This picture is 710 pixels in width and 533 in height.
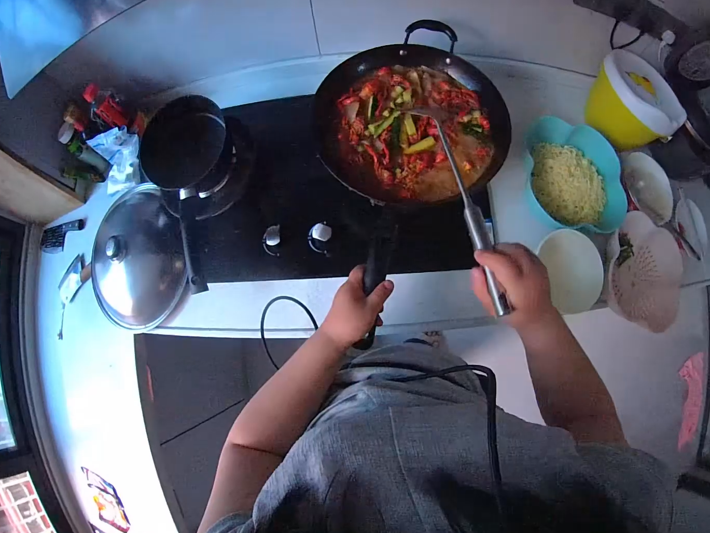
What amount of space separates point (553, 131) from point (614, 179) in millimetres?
170

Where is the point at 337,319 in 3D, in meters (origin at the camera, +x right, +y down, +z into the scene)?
(-0.023, 0.066, 0.399)

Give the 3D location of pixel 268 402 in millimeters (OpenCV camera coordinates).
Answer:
(-110, 166, 360)

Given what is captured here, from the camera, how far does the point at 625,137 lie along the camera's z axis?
46.3 cm

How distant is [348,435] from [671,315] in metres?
0.700

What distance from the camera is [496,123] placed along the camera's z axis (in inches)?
18.43

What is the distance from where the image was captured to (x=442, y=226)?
44.1cm

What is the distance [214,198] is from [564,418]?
69.5 cm

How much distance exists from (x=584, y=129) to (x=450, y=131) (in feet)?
1.204

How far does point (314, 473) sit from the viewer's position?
21.0 cm

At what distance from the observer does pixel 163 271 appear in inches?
23.04

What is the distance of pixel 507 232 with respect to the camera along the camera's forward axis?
20.80 inches

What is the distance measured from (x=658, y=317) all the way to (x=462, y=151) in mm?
543

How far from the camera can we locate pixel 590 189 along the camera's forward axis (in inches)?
19.71

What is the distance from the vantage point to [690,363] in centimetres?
103.0

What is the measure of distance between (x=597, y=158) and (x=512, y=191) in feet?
0.827

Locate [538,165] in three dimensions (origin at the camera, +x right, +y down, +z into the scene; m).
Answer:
(0.372, -0.209, 0.557)

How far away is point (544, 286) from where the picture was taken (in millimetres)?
300
